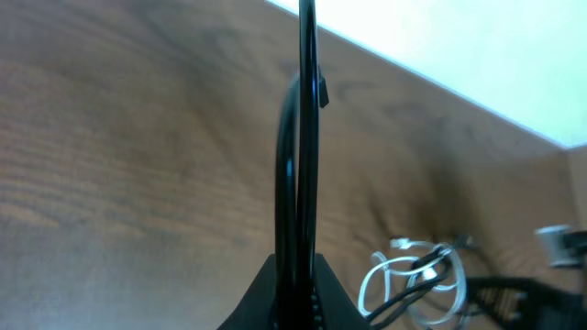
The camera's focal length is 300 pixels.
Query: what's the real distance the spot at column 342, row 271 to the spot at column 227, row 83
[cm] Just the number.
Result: 28.9
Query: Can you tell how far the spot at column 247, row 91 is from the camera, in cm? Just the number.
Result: 39.0
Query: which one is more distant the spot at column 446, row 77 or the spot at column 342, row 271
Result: spot at column 446, row 77
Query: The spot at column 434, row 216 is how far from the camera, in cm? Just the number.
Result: 51.1
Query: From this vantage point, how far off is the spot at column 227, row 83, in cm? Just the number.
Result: 37.8
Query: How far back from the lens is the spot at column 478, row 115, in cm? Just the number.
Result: 65.5
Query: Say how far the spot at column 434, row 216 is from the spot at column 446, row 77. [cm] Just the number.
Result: 27.6
